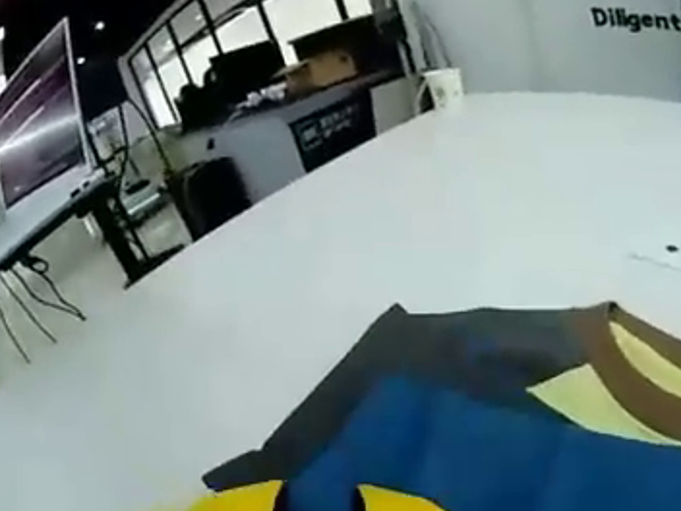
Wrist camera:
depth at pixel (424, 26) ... 210.0 centimeters.
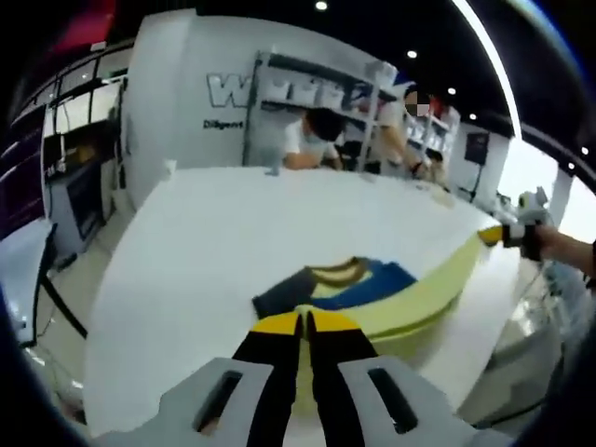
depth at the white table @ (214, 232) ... 45.7 centimeters.
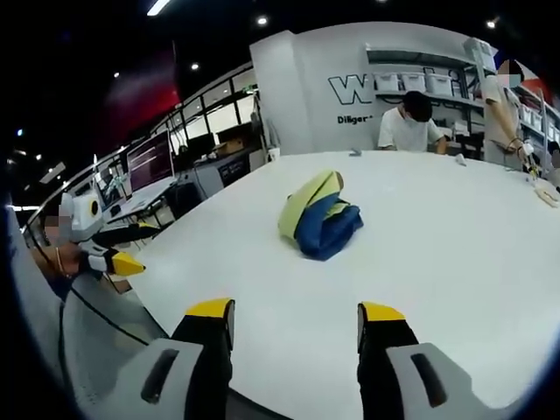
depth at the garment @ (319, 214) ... 33.3 centimeters.
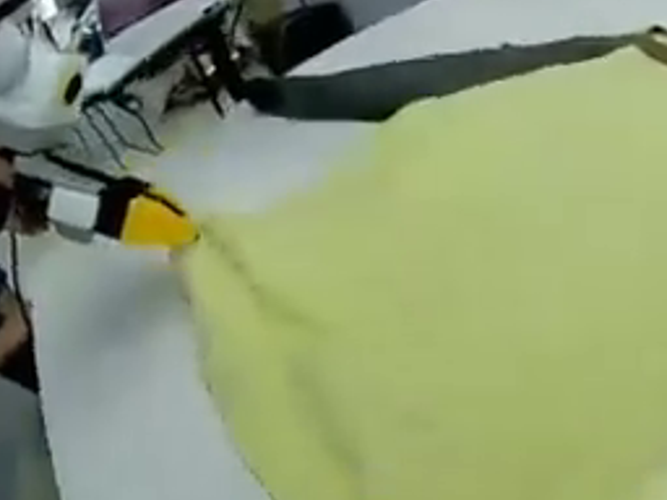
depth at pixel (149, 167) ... 65.4 centimeters.
